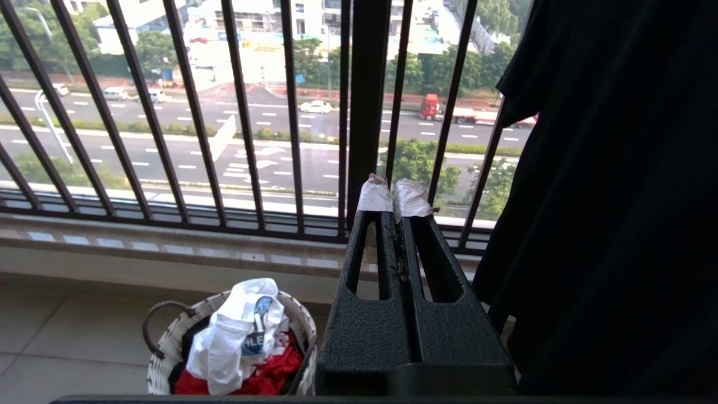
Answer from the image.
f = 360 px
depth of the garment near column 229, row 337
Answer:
About 73.0 centimetres.
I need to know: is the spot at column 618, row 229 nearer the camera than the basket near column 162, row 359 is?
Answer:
Yep.
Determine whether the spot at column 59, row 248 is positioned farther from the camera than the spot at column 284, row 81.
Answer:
Yep.
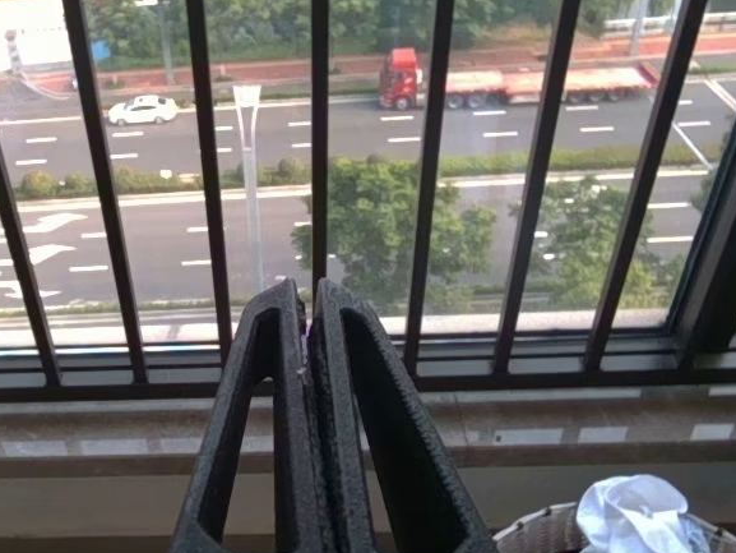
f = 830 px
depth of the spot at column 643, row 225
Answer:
About 115.1 centimetres.
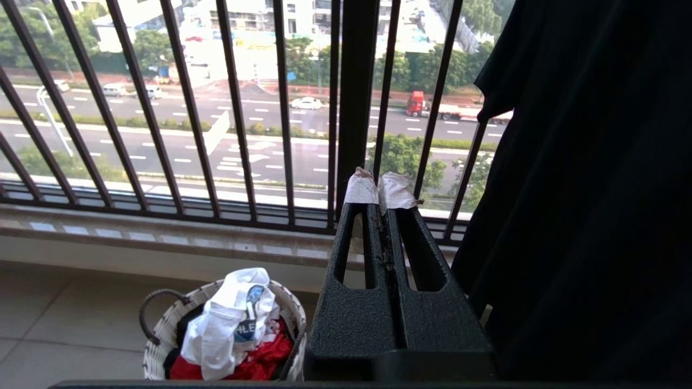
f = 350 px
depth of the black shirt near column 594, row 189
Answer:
About 39.7 centimetres.
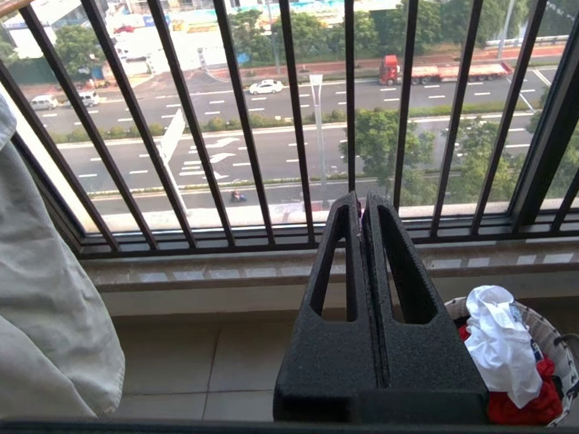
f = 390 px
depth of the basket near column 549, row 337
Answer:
About 92.0 centimetres.
